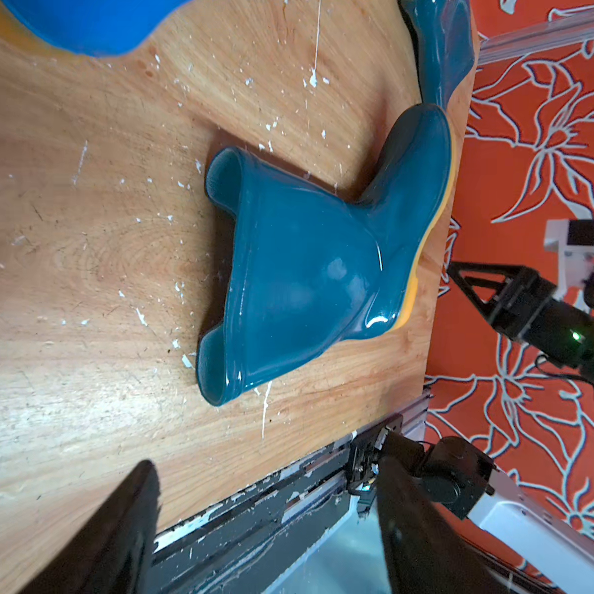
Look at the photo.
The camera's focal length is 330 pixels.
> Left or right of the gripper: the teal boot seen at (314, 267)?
Right
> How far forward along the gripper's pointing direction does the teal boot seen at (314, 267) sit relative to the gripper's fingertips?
Approximately 17.0 centimeters
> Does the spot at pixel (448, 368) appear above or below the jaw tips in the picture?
Above
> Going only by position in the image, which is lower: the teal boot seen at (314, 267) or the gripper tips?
The gripper tips
